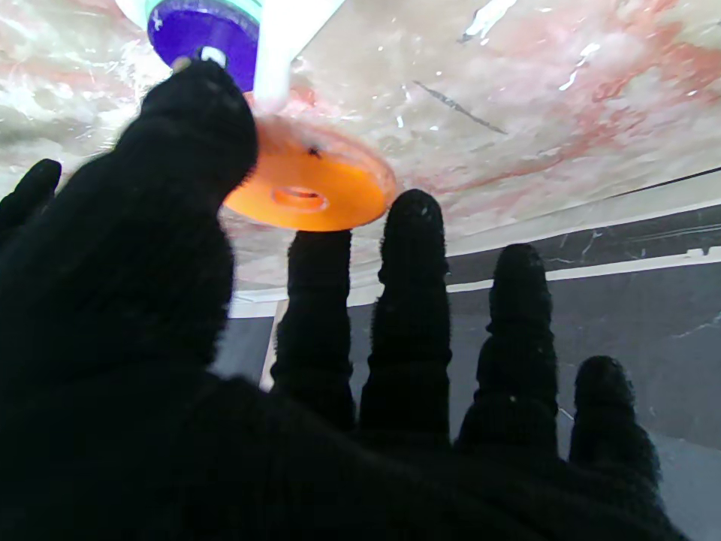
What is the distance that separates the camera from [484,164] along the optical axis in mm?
386

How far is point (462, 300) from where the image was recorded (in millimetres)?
597

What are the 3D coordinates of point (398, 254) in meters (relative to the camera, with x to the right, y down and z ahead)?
(0.012, -0.005, 0.123)

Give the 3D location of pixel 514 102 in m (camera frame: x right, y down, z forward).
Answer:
(0.113, -0.124, 0.293)

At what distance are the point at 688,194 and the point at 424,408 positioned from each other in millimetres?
460

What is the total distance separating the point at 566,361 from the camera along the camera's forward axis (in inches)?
17.41

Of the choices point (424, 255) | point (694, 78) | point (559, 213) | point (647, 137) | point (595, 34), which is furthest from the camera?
point (559, 213)

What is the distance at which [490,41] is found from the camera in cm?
23.5

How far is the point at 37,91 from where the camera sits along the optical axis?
27.9 centimetres

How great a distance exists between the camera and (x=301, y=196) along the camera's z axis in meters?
0.11

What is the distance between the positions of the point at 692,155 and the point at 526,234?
8.43 inches

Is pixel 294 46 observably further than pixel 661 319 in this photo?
No

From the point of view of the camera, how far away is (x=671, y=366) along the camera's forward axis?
1.193 feet

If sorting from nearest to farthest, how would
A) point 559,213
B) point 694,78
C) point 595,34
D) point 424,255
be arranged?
point 424,255 → point 595,34 → point 694,78 → point 559,213

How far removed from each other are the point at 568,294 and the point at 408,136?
284 millimetres

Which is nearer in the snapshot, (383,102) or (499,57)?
(499,57)

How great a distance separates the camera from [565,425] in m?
0.42

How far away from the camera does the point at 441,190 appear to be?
44.6cm

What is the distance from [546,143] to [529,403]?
296 millimetres

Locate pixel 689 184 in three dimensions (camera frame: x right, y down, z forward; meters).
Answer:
(0.356, -0.093, 0.416)

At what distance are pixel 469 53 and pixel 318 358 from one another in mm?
212

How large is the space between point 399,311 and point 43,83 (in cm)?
29.2

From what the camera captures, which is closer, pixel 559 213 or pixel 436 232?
pixel 436 232
